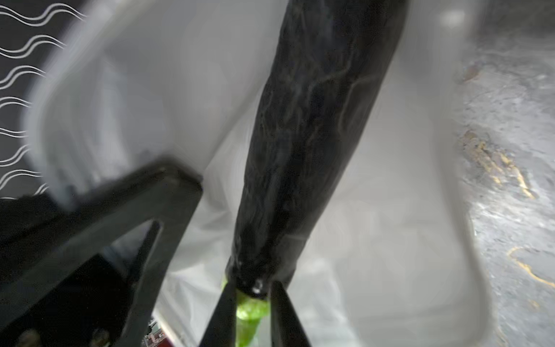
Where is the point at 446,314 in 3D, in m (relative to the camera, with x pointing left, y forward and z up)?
(-0.121, 0.196, -0.095)

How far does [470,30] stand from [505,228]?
0.101 metres

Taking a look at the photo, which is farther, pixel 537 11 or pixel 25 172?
pixel 25 172

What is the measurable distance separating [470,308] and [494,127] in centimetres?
11.6

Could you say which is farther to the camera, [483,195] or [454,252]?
[454,252]

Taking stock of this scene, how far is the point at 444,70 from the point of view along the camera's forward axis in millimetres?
139

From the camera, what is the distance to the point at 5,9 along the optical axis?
12.37 inches

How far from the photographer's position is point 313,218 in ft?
0.349

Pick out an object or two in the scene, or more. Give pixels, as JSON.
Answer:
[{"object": "clear zip-top bag", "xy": [182, 57]}, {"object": "dark purple eggplant", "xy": [317, 114]}]

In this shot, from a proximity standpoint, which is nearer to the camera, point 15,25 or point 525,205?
point 525,205

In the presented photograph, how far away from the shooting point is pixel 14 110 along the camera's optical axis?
1.201ft

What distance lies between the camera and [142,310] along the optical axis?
0.290 feet

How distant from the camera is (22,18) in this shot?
330 mm

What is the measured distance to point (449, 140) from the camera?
15.1cm

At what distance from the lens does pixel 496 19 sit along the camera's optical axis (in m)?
0.118

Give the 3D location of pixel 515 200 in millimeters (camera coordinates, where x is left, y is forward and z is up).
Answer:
(-123, 140, -13)

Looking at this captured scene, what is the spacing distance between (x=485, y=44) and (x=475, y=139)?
45 millimetres

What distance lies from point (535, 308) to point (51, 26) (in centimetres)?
63.0
